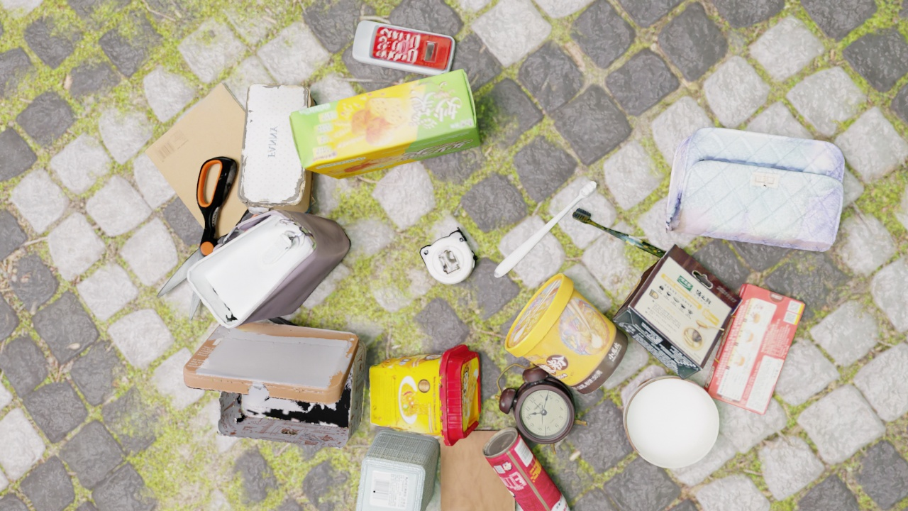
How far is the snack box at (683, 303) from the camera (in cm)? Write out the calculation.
Edges: (640, 279), (717, 342)
True size ≈ 12.3 cm
Size in the image = √((717 - 640)² + (342 - 279)²) = 99 px
Focal length ≈ 650 px
Distance from the camera = focal length · true size / size in the image = 650 · 12.3 / 99 = 80.8 cm
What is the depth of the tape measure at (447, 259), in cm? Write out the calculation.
Edges: (429, 273), (472, 248)
True size ≈ 6.6 cm
Size in the image = √((472 - 429)² + (273 - 248)²) = 50 px
Distance from the camera = focal length · true size / size in the image = 650 · 6.6 / 50 = 85.8 cm
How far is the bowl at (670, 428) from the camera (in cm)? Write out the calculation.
Edges: (623, 422), (719, 422)
True size ≈ 12.2 cm
Size in the image = 719 - 623 = 96 px
Distance from the camera = focal length · true size / size in the image = 650 · 12.2 / 96 = 82.6 cm
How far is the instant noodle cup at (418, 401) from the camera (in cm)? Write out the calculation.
Edges: (369, 394), (481, 394)
True size ≈ 14.3 cm
Size in the image = 481 - 369 = 112 px
Distance from the camera = focal length · true size / size in the image = 650 · 14.3 / 112 = 83.0 cm
